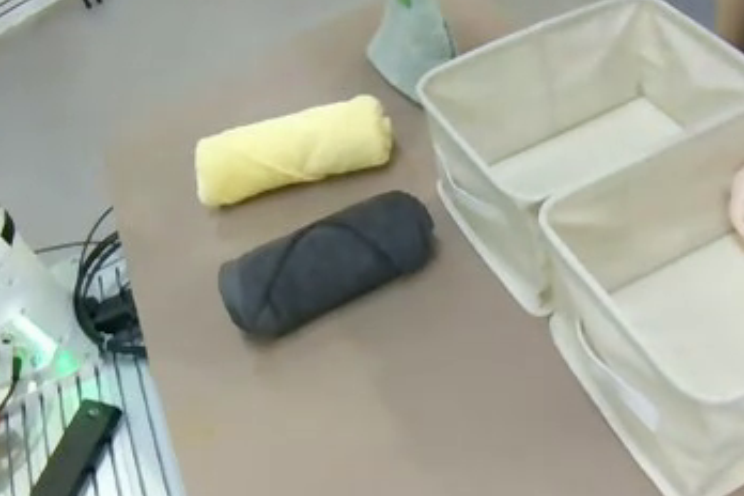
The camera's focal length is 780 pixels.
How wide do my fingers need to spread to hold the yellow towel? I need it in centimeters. 7.6 centimeters
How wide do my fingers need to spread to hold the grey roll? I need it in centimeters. 8.0 centimeters
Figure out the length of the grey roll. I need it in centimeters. 20.8 centimeters
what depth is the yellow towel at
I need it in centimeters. 83.0 centimeters
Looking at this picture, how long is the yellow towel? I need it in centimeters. 22.4 centimeters
